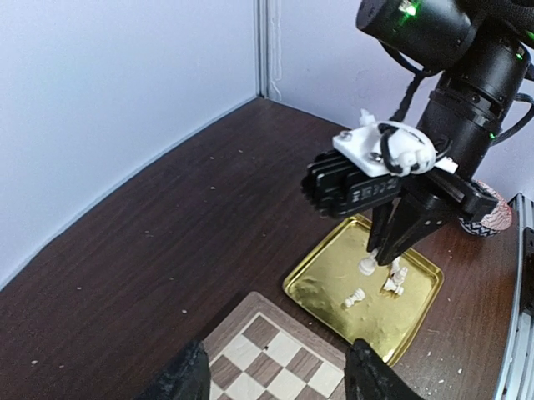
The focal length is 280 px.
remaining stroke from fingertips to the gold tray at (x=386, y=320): 17.2 centimetres
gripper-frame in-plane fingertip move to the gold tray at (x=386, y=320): right by 14.0 centimetres and down by 17.6 centimetres
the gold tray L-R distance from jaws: right by 14.0 centimetres
